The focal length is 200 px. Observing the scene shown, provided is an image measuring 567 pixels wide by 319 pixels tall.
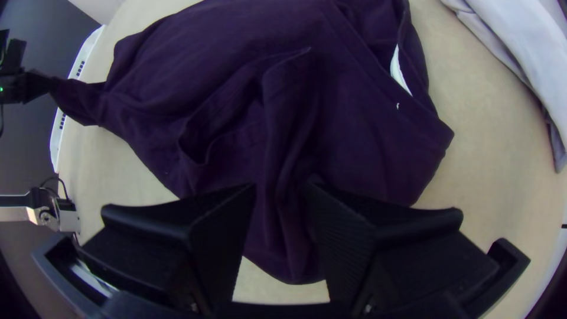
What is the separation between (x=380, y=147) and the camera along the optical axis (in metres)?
0.130

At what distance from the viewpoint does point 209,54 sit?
163mm

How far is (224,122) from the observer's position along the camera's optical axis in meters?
0.161

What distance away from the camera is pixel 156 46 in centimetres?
20.6

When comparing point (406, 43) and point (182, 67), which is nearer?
point (406, 43)

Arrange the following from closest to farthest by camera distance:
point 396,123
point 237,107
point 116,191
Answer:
point 396,123 < point 237,107 < point 116,191

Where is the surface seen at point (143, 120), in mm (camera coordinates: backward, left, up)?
(-181, 152, 17)

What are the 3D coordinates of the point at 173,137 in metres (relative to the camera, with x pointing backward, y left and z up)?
(-0.173, 0.105, -0.002)

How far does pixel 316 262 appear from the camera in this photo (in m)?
0.126

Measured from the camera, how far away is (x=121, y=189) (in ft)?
0.692

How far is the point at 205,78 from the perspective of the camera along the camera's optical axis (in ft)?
0.536

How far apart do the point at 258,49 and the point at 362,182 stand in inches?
5.05

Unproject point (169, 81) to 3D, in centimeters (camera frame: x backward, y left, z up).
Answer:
(-17.2, 11.3, 5.3)

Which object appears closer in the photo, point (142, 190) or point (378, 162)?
point (378, 162)

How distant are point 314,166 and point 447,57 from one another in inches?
6.94

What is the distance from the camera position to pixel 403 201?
12.0cm

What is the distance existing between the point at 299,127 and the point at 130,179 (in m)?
0.234

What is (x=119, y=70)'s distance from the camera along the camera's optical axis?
0.241 metres

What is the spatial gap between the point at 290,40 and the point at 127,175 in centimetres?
26.2

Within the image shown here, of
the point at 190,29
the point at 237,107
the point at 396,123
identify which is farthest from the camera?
the point at 190,29

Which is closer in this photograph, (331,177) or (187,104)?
(331,177)

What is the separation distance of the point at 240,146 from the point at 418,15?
0.232 metres

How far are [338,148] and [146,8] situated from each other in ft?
1.661
